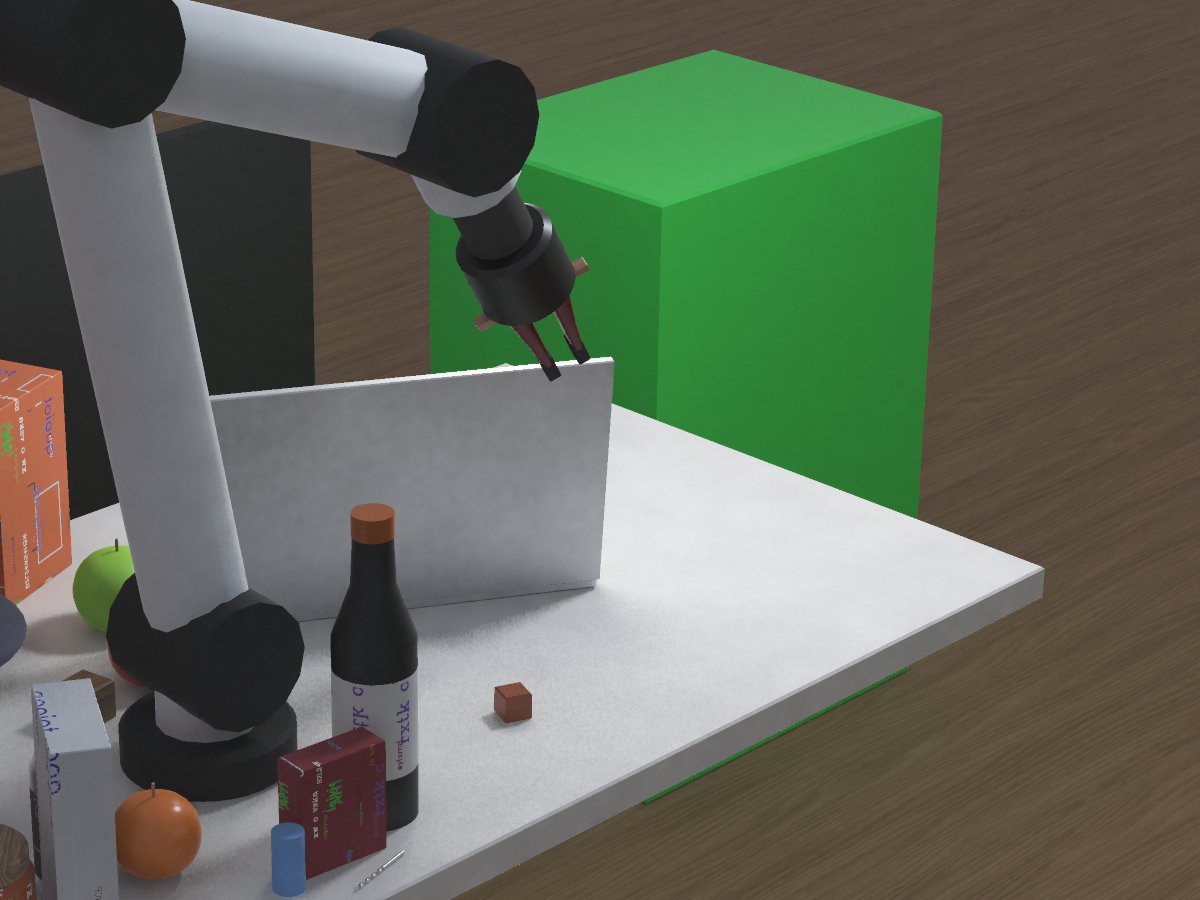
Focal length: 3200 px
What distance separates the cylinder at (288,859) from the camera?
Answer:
Around 2.14 m.
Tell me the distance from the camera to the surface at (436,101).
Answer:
2.18 m from the camera.
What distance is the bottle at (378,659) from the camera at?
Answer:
It's about 2.18 m away.
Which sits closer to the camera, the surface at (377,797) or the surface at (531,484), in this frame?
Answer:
Closer: the surface at (377,797)
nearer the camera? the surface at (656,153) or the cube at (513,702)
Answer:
The cube at (513,702) is closest.
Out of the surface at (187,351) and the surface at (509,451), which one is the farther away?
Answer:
It would be the surface at (509,451).
